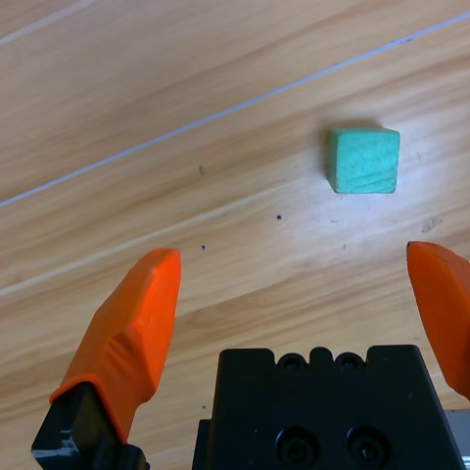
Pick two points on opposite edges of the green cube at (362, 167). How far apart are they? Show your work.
Physical span ≈ 4.2 cm
Edge pixels: (362, 127), (362, 193)
Span in pixels = 193 - 127 = 66 px
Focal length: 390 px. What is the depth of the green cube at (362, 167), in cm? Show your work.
Distance from the camera = focal length × physical span / span in pixels = 390 × 4.2 / 66 = 24.8 cm
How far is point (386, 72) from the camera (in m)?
0.27
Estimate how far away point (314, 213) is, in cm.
30.6
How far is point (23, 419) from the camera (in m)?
0.38
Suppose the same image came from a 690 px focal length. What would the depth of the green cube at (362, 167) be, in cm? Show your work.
Distance from the camera = focal length × physical span / span in pixels = 690 × 4.2 / 66 = 43.9 cm
